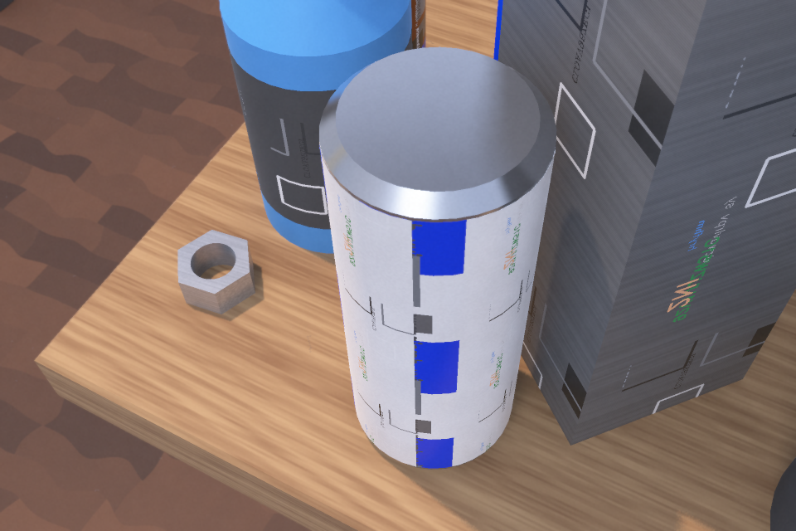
Question: Which is farther away in this picture, the nut located at <208, 258> or the surface at <624, 249>? Use a full sentence.
Answer: Looking at the nut located at <208, 258> and the surface at <624, 249>, the one further back is the nut located at <208, 258>.

Question: Distance of the surface at <774, 99> from the lens? Use a full sentence.
Answer: The distance from the camera to the surface at <774, 99> is 18.2 cm.

Question: Could you estimate how far the surface at <773, 109> is from the camera? Use a full sentence.
Answer: The estimated depth of the surface at <773, 109> from the camera is 18.4 cm.

Question: Let me know the depth of the can located at <435, 243>. Use a full sentence.
Answer: The distance between the lens and the can located at <435, 243> is 19.0 cm.

Question: Which has more distance from the camera: the surface at <466, 332> or the surface at <288, 393>? Use a full sentence.
Answer: When the surface at <288, 393> and the surface at <466, 332> are compared by camera distance, the farther is the surface at <288, 393>.

Question: Next, the distance between the nut located at <208, 258> and the surface at <503, 244>. Use a full sentence.
Answer: Measured in 3D, the distance from the nut located at <208, 258> to the surface at <503, 244> is 16.8 cm.

Question: distance from camera to the surface at <503, 244>? Use a full sentence.
Answer: Measured from the camera, the surface at <503, 244> is 19.7 cm away.

Question: How far do you reckon the can located at <435, 243> is from the surface at <466, 332>? Use a full sentence.
Answer: The straight-line distance between the can located at <435, 243> and the surface at <466, 332> is 3.8 cm.

